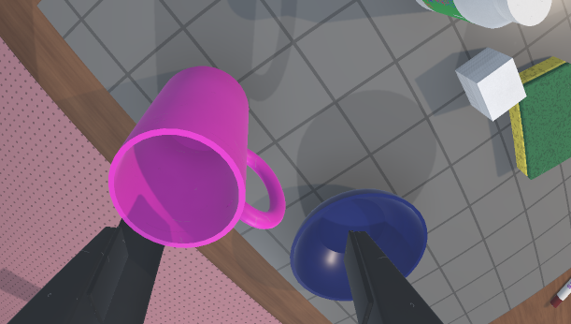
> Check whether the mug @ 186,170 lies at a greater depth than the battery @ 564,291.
no
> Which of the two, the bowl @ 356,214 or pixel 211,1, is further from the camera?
the bowl @ 356,214
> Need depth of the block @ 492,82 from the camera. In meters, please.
0.248 meters
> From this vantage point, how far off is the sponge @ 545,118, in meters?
0.275 meters
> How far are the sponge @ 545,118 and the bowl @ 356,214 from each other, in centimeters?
18.4 centimeters
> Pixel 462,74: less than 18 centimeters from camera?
no
